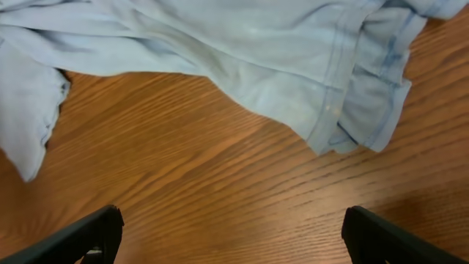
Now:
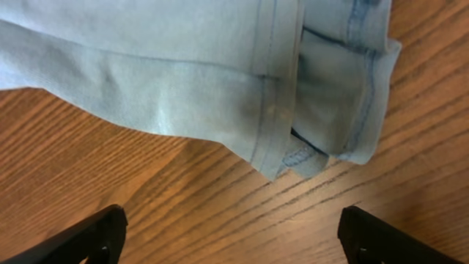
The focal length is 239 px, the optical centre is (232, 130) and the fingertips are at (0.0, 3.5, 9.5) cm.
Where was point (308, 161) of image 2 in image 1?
[344, 143]
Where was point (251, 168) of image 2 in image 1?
[305, 146]
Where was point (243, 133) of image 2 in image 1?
[307, 120]
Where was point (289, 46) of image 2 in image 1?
[346, 73]
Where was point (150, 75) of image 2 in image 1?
[262, 76]
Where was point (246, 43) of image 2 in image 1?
[323, 67]
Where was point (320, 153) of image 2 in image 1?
[352, 140]
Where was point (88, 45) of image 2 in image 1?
[232, 55]
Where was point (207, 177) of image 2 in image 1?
[273, 149]
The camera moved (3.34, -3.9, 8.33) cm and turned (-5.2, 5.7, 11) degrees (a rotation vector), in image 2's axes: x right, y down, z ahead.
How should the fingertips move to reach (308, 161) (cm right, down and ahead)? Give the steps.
Same point in image 1: (344, 143)
Lens distortion: small
Without the rotation = (344, 143) rotated by (5.2, -5.7, -11) degrees = (315, 103)
Parallax in y = 103 - 161 = -58 px
Pixels from centre = 103 - 130 = -27 px
Depth = (focal length * move down - pixels from centre * move ahead) / parallax = (239 * (-3.9) - (-27) * 8.33) / (-58) = (-932.1 - (-224.91)) / (-58) = -707.19 / (-58) = 12.2 cm
Right of the camera = (x - centre x) * depth / focal length = (308 - 232) * 12.2 / 239 = 3.9 cm
Down from the camera = (y - centre y) * depth / focal length = (161 - 130) * 12.2 / 239 = 1.6 cm
Offset = (right, down, depth) - fingertips = (3.9, 1.6, 12.2) - (0.0, 3.5, 9.5) = (3.9, -1.9, 2.7) cm
Would closing now pinch that exact spot? no
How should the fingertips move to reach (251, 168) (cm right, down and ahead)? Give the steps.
Same point in image 1: (305, 146)
Lens distortion: small
Without the rotation = (305, 146) rotated by (5.2, -5.7, -11) degrees = (279, 113)
Parallax in y = 113 - 168 = -55 px
Pixels from centre = 113 - 130 = -17 px
Depth = (focal length * move down - pixels from centre * move ahead) / parallax = (239 * (-3.9) - (-17) * 8.33) / (-55) = (-932.1 - (-141.61)) / (-55) = -790.49 / (-55) = 14.4 cm
Right of the camera = (x - centre x) * depth / focal length = (251 - 232) * 14.4 / 239 = 1.1 cm
Down from the camera = (y - centre y) * depth / focal length = (168 - 130) * 14.4 / 239 = 2.3 cm
Offset = (right, down, depth) - fingertips = (1.1, 2.3, 14.4) - (0.0, 3.5, 9.5) = (1.1, -1.2, 4.9) cm
Would closing now pinch that exact spot? no
